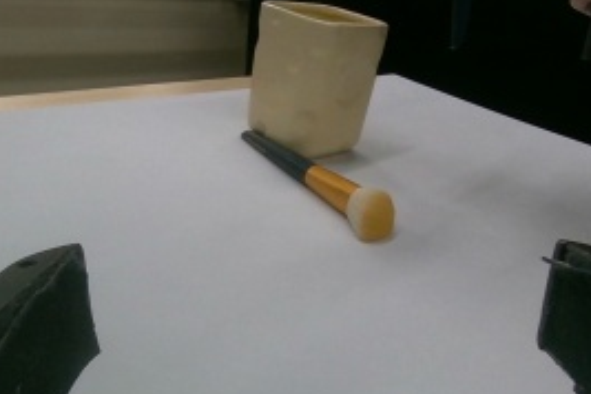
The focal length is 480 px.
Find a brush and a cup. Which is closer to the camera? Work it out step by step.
Brush: pixel (364, 202), depth ≈ 30.4 cm
Cup: pixel (322, 40), depth ≈ 34.1 cm
Depths: 30.4 < 34.1
Answer: brush
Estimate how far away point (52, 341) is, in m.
0.078
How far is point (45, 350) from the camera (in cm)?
7.6
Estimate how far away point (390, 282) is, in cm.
27.2
